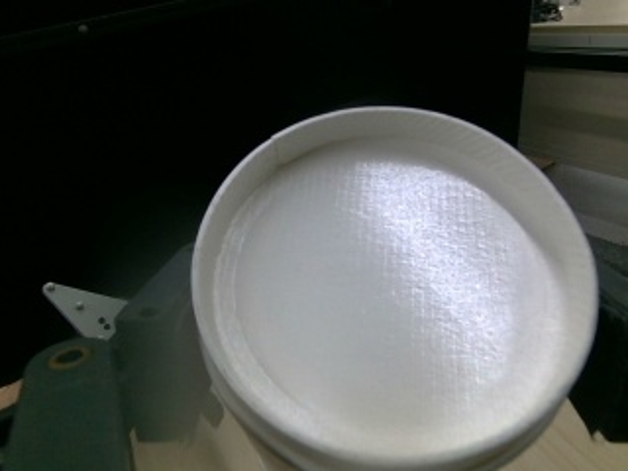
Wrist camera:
Between the surface at <101, 236> and the surface at <546, 197>, which is further from where the shot was taken?
The surface at <101, 236>.
How far into the scene is the surface at <381, 120>, counting from the camera? (in mm) Roughly is fine.
90 millimeters.
How far away from the viewer does the surface at <53, 301> sit? (in mm) Roughly is fine.
333 millimeters.
i need the depth for the surface at <574, 126>
(in mm) Roughly is fine.
1584 millimeters.
Which of the surface at <248, 228> and the surface at <524, 110> is at the greater distance from the camera?
The surface at <524, 110>.
Let me check the distance from the surface at <524, 110> to the surface at <248, 228>. (in mm) Roughly is fine.
1958 millimeters.
